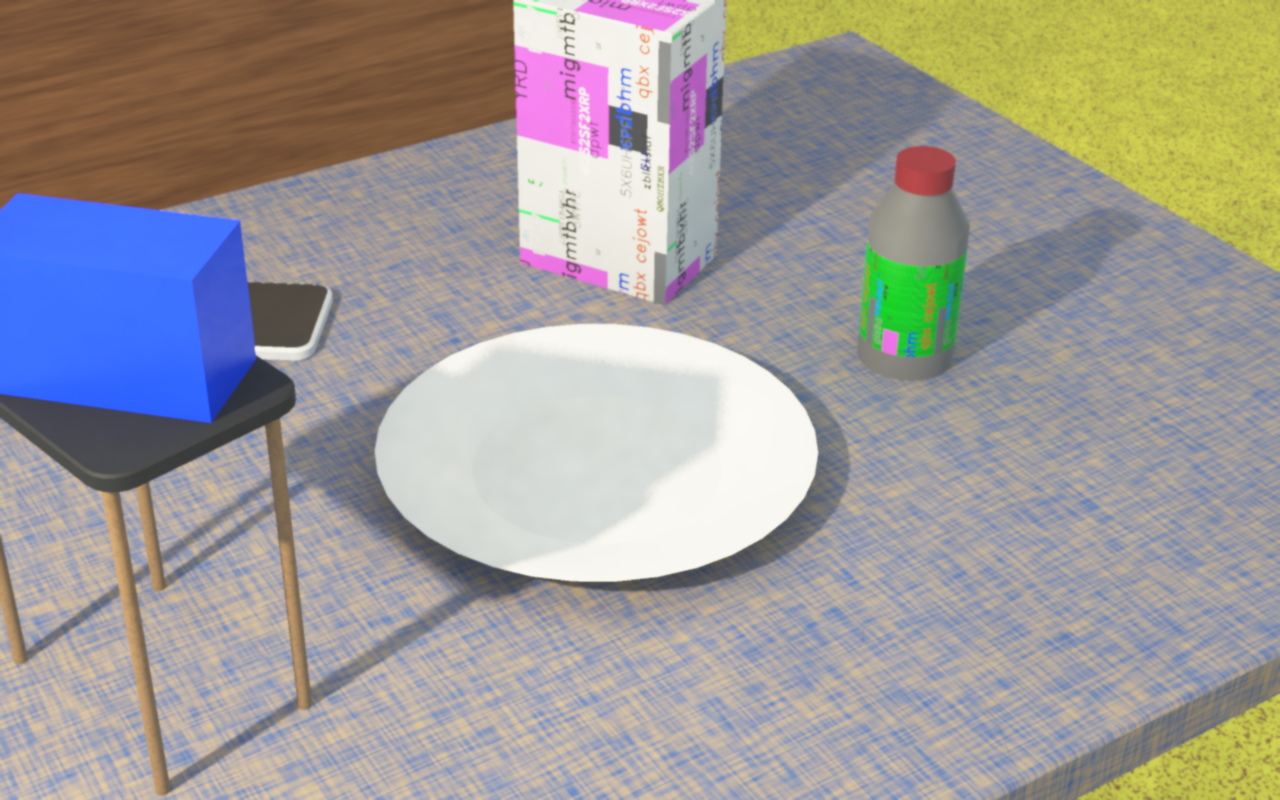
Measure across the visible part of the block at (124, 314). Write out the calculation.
Real span ~ 7.4 cm
Endpoints: (113, 408), (137, 208)
Span in pixels = sqrt((137 - 113)**2 + (408 - 208)**2) = 201 px
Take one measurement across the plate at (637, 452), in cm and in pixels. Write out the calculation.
Real span ~ 21.5 cm
Endpoints: (375, 452), (817, 452)
Span in pixels = 817 - 375 = 442 px
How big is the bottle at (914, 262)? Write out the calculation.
Real span ~ 12.5 cm
Endpoints: (902, 379), (928, 146)
Span in pixels = sqrt((928 - 902)**2 + (379 - 146)**2) = 234 px
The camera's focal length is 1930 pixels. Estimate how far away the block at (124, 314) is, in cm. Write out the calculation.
Distance from the camera = focal length * real span / span in pixels = 1930 * 7.4 / 201 = 71.1 cm
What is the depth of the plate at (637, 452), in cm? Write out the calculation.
Distance from the camera = focal length * real span / span in pixels = 1930 * 21.5 / 442 = 93.9 cm
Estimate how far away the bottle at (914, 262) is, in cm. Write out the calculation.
Distance from the camera = focal length * real span / span in pixels = 1930 * 12.5 / 234 = 103.1 cm
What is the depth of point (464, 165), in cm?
122.6
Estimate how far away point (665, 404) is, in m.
1.00
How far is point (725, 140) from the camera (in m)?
1.26
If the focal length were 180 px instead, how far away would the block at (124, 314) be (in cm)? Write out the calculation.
Distance from the camera = focal length * real span / span in pixels = 180 * 7.4 / 201 = 6.6 cm
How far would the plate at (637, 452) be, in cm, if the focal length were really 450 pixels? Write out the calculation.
Distance from the camera = focal length * real span / span in pixels = 450 * 21.5 / 442 = 21.9 cm
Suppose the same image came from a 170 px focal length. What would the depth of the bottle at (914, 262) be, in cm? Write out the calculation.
Distance from the camera = focal length * real span / span in pixels = 170 * 12.5 / 234 = 9.1 cm
